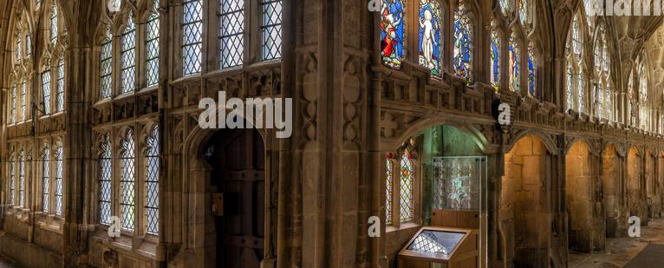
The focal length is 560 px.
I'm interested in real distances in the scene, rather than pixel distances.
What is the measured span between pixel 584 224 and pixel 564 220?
325cm

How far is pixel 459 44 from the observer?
10710mm

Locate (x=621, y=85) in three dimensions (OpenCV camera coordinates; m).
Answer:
(9.95, -1.66, 21.55)

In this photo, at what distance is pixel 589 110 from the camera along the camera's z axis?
59.5 ft

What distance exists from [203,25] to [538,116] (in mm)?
8157

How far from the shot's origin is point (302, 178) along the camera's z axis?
6842 millimetres

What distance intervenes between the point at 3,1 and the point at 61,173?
307 inches

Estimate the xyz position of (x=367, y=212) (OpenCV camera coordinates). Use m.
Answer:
(0.42, 1.00, 7.30)

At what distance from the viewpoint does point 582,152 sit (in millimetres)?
16991

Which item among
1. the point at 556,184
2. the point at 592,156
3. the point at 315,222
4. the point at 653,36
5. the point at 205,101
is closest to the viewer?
the point at 315,222

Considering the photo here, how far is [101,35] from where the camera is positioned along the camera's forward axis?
38.2ft

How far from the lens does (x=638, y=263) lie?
1527 cm

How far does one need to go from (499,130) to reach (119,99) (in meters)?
7.37

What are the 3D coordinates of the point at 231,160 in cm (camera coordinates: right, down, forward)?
(-162, 42, 893)

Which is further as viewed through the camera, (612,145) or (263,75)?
(612,145)

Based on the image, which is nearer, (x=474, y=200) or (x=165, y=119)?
(x=165, y=119)

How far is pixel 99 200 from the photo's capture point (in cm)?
1127

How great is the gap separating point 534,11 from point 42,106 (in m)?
12.6

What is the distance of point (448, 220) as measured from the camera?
9.97 metres

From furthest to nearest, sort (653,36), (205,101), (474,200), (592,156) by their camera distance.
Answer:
(653,36)
(592,156)
(474,200)
(205,101)

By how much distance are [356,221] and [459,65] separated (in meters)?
4.60

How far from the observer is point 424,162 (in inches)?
421

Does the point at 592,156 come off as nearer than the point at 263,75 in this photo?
No
